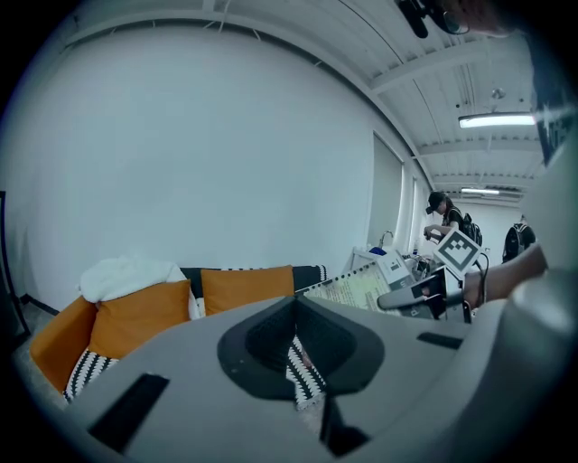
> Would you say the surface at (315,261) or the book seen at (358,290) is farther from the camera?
the surface at (315,261)
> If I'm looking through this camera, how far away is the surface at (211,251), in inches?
28.8 inches
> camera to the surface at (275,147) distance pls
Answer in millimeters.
854 millimeters
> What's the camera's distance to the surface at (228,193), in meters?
0.750 meters
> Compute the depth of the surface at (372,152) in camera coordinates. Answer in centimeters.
141.3 centimeters
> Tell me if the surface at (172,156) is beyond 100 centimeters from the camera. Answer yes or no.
no
